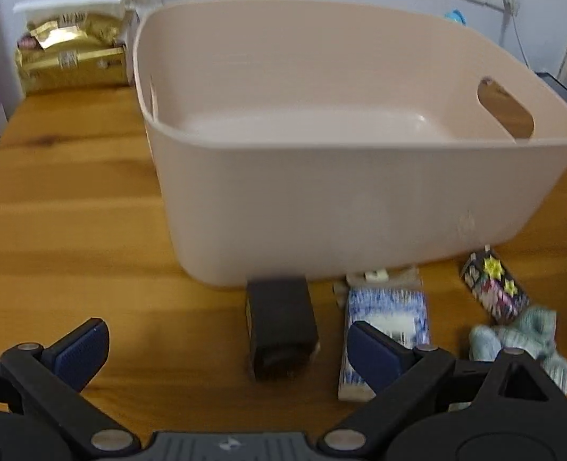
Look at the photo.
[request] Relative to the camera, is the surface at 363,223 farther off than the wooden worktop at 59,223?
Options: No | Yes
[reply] No
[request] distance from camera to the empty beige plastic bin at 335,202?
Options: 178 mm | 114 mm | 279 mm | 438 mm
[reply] 178 mm
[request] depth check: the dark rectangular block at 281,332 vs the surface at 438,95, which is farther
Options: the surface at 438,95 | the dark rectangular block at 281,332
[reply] the surface at 438,95
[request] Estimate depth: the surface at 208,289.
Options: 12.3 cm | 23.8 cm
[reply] 23.8 cm
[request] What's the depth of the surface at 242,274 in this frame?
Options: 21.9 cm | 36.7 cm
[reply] 21.9 cm
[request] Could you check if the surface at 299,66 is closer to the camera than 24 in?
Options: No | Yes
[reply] Yes
